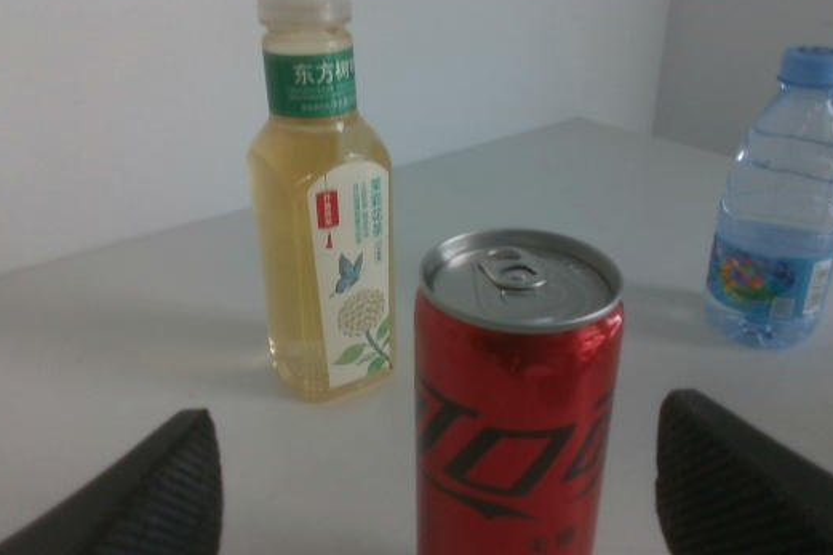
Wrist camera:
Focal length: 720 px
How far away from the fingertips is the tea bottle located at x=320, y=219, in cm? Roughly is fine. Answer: About 22 centimeters from the tea bottle located at x=320, y=219.
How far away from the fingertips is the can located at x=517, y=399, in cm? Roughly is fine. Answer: About 6 centimeters from the can located at x=517, y=399.
